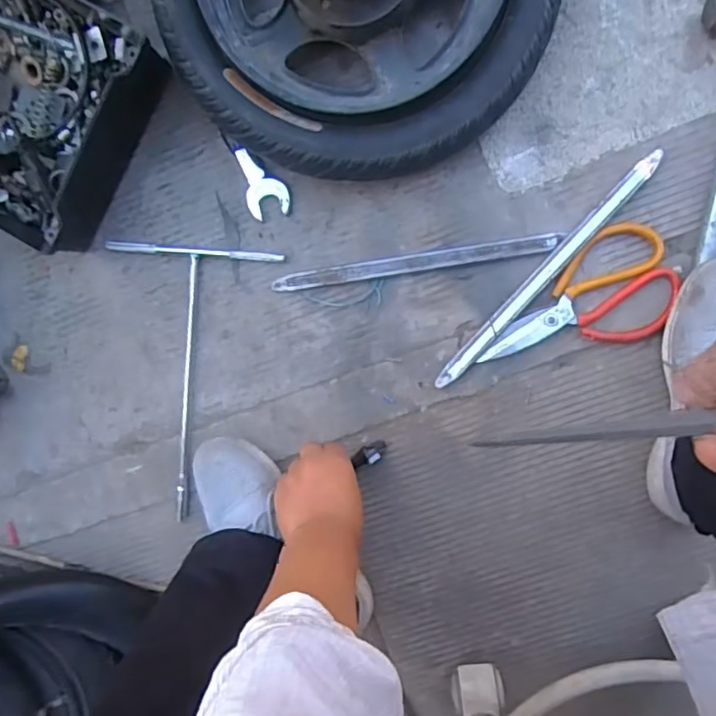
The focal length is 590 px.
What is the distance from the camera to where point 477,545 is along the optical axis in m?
0.615

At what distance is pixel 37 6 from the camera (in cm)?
57.6

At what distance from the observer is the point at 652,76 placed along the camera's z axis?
1.786 feet

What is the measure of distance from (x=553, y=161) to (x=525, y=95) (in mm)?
67

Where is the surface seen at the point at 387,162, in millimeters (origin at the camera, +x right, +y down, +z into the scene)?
(26, -173, 520)

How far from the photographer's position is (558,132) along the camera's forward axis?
0.556m

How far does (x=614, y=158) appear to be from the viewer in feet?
1.817

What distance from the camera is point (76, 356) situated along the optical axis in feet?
2.047

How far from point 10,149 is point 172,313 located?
21.1 centimetres

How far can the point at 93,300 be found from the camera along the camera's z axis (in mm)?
614

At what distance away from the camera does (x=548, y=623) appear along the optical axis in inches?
24.33

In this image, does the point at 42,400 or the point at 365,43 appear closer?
the point at 365,43

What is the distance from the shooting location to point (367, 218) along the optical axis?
0.582m

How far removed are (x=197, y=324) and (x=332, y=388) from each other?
0.154 metres

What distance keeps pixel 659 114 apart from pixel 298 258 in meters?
0.367

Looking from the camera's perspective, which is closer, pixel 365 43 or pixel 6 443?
pixel 365 43

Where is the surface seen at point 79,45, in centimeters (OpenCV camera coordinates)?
(-27.0, -30.3, 57.0)

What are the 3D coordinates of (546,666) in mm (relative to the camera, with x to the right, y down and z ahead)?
(197, 321, 612)

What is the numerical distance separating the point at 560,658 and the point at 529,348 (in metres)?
0.329

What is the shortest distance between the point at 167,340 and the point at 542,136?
42.7 centimetres

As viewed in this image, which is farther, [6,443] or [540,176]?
[6,443]
